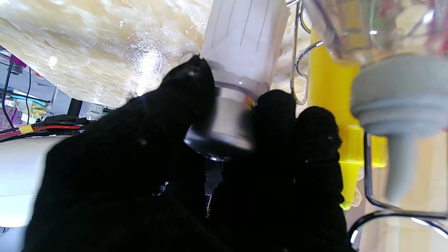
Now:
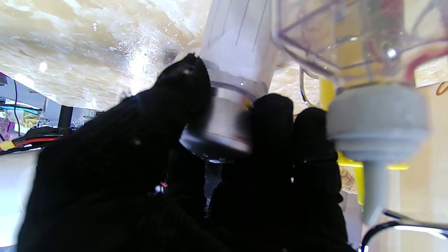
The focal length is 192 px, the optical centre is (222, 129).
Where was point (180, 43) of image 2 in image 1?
[198, 46]
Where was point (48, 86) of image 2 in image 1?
[63, 78]
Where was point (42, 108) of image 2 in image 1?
[50, 101]
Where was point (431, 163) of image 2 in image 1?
[431, 180]
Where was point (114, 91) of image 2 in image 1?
[127, 88]
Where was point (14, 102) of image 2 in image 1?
[26, 91]
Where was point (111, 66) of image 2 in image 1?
[128, 63]
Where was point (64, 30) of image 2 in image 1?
[91, 25]
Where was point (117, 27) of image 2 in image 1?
[142, 26]
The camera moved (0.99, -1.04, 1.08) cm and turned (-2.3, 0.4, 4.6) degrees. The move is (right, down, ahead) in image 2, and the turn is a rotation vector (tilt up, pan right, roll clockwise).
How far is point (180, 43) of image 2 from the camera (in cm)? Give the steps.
In image 1: (198, 46)
Lens distortion: small
Corrected for the turn = (198, 46) rotated by (2.3, -0.4, -4.6) degrees = (189, 39)
Disparity in x = 189 - 180 = 9 px, too small to triangulate
Depth ≈ 24.2 cm
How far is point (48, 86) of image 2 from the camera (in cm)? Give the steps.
In image 1: (63, 78)
Lens distortion: small
Corrected for the turn = (63, 78) rotated by (2.3, -0.4, -4.6) degrees = (55, 83)
Disparity in x = 55 - 48 = 7 px, too small to triangulate
Depth ≈ 46.5 cm
